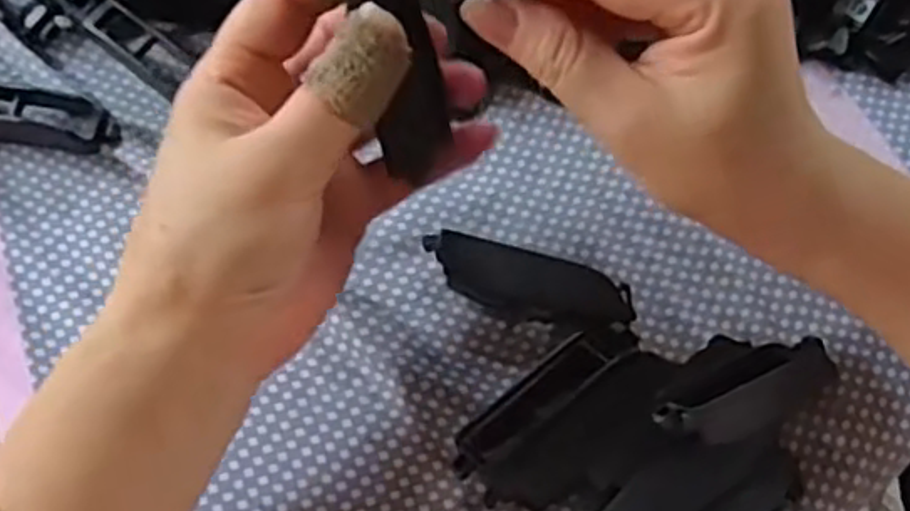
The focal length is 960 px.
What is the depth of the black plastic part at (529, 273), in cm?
33.1
